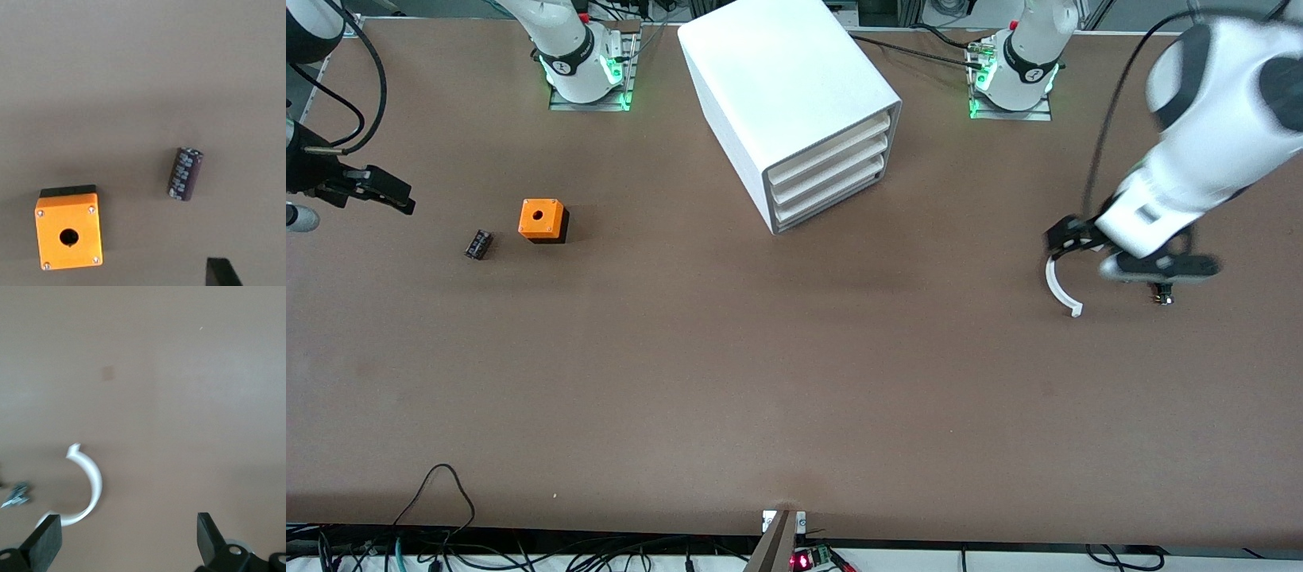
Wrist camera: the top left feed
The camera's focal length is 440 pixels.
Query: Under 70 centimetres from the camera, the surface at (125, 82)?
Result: Yes
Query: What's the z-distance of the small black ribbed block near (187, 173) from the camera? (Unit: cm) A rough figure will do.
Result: Looks like 54 centimetres.
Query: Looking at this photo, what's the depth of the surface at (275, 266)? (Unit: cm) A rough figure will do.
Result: Roughly 62 centimetres from the viewpoint.
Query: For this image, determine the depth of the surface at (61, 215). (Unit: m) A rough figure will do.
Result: About 0.50 metres.
